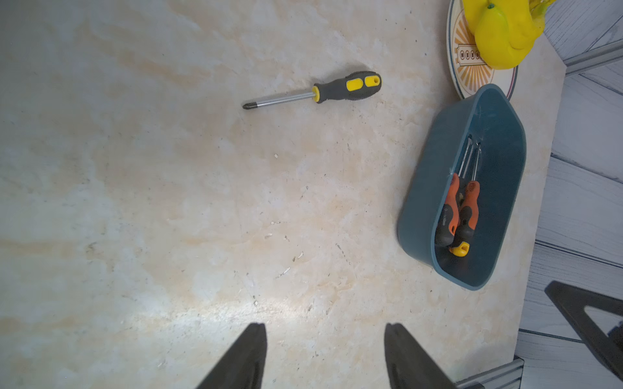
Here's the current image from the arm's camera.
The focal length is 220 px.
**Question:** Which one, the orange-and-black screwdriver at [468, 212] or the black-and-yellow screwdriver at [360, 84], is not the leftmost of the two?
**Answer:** the orange-and-black screwdriver

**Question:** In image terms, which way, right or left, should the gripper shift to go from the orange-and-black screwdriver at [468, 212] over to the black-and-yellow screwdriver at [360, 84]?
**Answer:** left

